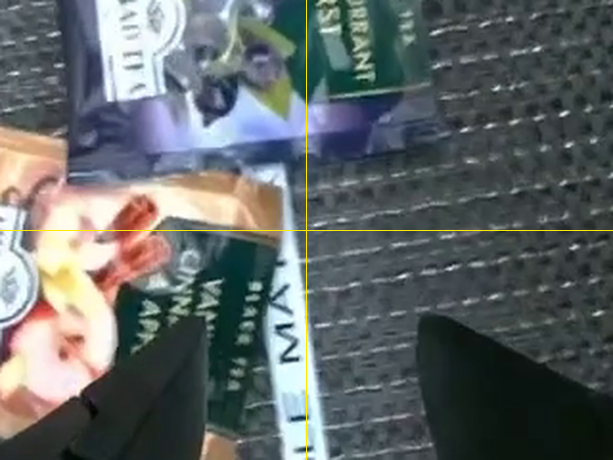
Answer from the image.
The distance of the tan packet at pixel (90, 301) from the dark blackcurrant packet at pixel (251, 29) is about 6.6 cm.
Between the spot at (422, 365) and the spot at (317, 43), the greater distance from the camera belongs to the spot at (317, 43).
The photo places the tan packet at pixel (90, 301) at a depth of 12.7 cm.
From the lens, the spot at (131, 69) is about 12.7 cm away.
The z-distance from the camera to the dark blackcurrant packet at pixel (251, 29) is 12.9 cm.
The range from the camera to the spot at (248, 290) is 13.0 cm.
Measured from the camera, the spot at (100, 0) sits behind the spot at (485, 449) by 4.5 cm.
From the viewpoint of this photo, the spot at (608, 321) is 13.3 cm away.
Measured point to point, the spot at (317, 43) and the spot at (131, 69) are 3.9 cm apart.
